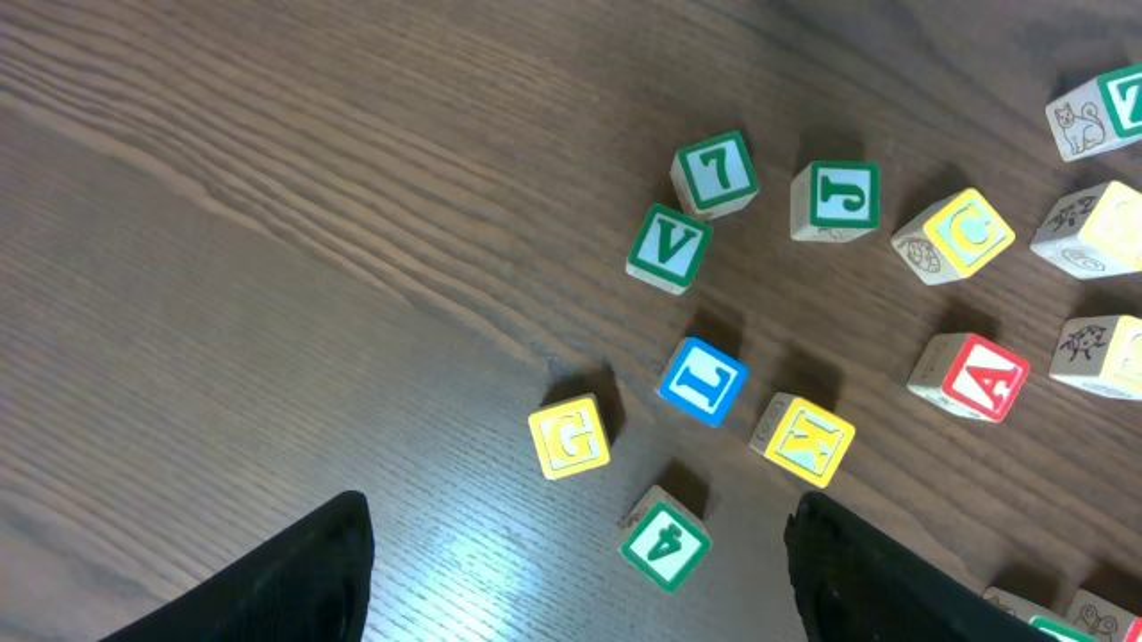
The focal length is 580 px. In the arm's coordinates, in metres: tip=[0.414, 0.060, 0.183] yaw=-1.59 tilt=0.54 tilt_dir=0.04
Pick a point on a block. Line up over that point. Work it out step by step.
Block: pixel (803, 437)
Spot straight below the gripper: (585, 429)
Error right in the image ≈ 0.094 m
Error up in the image ≈ -0.002 m
Image right, in the arm's axes = (cos(yaw), sin(yaw)) = (cos(-1.59), sin(-1.59)) = (-0.019, -1.000)
Image up, in the arm's axes = (-sin(yaw), cos(yaw)) = (1.000, -0.019)
Move = error right × image right + error up × image up = 0.094 × (-0.019, -1.000) + (-0.002) × (1.000, -0.019) = (-0.004, -0.094) m
Goal = tip + move = (0.414, 0.060) + (-0.004, -0.094) = (0.410, -0.034) m
Distance to move = √((-0.004)² + (-0.094)²) = 0.094 m
Lined up before the move (within 0.02 m)? 0.094 ≥ 0.02, so no
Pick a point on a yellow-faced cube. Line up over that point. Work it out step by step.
Yellow-faced cube: pixel (568, 436)
Spot straight below the gripper: (585, 429)
Error right in the image ≈ -0.008 m
Error up in the image ≈ -0.003 m
Image right, in the arm's axes = (cos(yaw), sin(yaw)) = (cos(-1.59), sin(-1.59)) = (-0.019, -1.000)
Image up, in the arm's axes = (-sin(yaw), cos(yaw)) = (1.000, -0.019)
Move = error right × image right + error up × image up = -0.008 × (-0.019, -1.000) + (-0.003) × (1.000, -0.019) = (-0.003, 0.008) m
Goal = tip + move = (0.414, 0.060) + (-0.003, 0.008) = (0.411, 0.068) m
Distance to move = √((-0.003)² + 0.008²) = 0.009 m
Lined up before the move (within 0.02 m)? 0.009 < 0.02, so yes
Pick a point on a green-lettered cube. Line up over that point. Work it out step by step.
Green-lettered cube: pixel (834, 193)
Spot straight below the gripper: (585, 429)
Error right in the image ≈ 0.109 m
Error up in the image ≈ 0.104 m
Image right, in the arm's axes = (cos(yaw), sin(yaw)) = (cos(-1.59), sin(-1.59)) = (-0.019, -1.000)
Image up, in the arm's axes = (-sin(yaw), cos(yaw)) = (1.000, -0.019)
Move = error right × image right + error up × image up = 0.109 × (-0.019, -1.000) + 0.104 × (1.000, -0.019) = (0.102, -0.111) m
Goal = tip + move = (0.414, 0.060) + (0.102, -0.111) = (0.516, -0.051) m
Distance to move = √(0.102² + (-0.111)²) = 0.151 m
Lined up before the move (within 0.02 m)? 0.151 ≥ 0.02, so no
